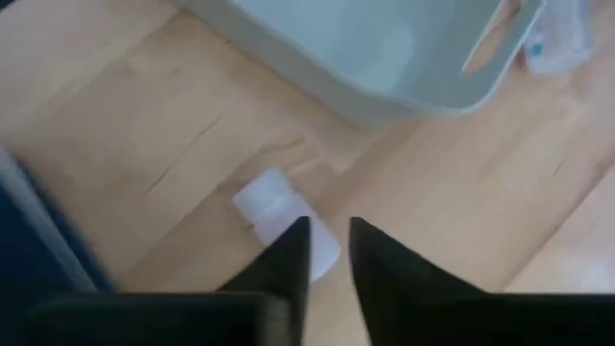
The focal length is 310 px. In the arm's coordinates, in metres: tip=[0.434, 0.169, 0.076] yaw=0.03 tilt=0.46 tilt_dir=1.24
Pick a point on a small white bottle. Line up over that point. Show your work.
Small white bottle: at (272, 206)
Where the gripper would land: (300, 213)
Offset right in the image ≈ -0.018 m
Offset up in the image ≈ 0.005 m
Image right, in the arm's axes = (cos(yaw), sin(yaw)) = (cos(0.03), sin(0.03)) = (1.000, 0.030)
Image up, in the arm's axes = (-sin(yaw), cos(yaw)) = (-0.030, 1.000)
Move = offset right · image right + offset up · image up = -0.018 · (1.000, 0.030) + 0.005 · (-0.030, 1.000) = (-0.018, 0.004) m
Target = tip + move = (0.434, 0.169) + (-0.018, 0.004) = (0.416, 0.173) m
Length of the move = √((-0.018)² + 0.004²) = 0.018 m
Lined up before the move (within 0.02 m)? 0.018 < 0.02, so yes
